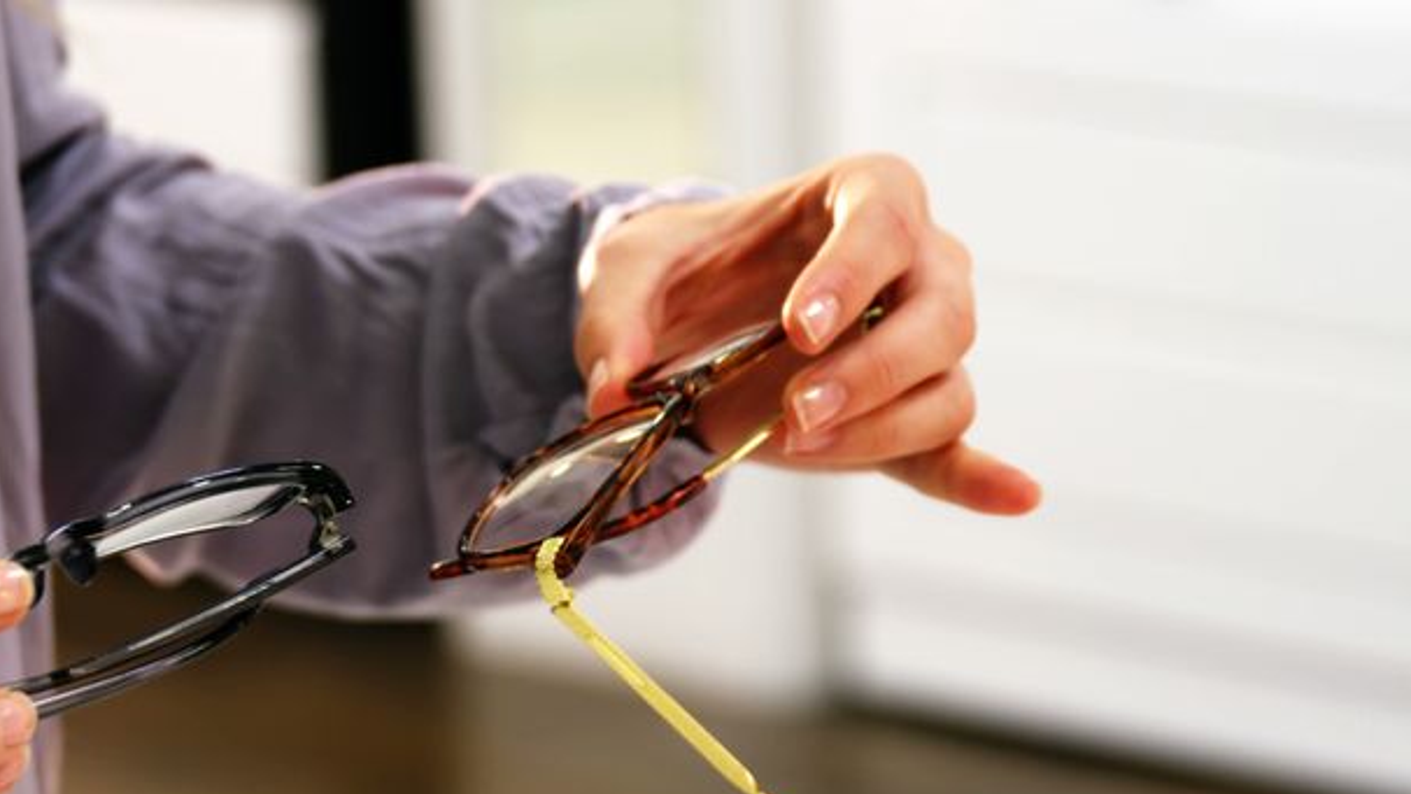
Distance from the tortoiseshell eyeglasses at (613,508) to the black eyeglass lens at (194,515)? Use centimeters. 14.9 cm
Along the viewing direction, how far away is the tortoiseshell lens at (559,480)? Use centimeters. 117.3 cm
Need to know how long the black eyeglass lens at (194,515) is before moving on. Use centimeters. 4.5 cm
